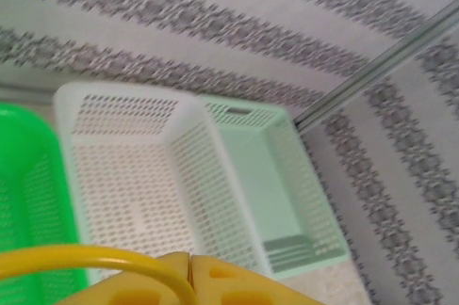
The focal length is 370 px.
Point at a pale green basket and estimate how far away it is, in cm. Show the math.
Location: (298, 228)
Opposite edges: (246, 101), (313, 268)
Apparent size = sqrt((313 - 246)^2 + (268 - 101)^2) = 180 px
Physical size ≈ 34.0 cm
Distance = focal length * physical size / apparent size = 370 * 34.0 / 180 = 69.9 cm
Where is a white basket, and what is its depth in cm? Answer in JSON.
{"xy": [155, 190], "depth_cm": 61.6}
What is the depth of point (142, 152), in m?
0.642
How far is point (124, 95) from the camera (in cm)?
56.1
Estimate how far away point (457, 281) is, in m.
0.717
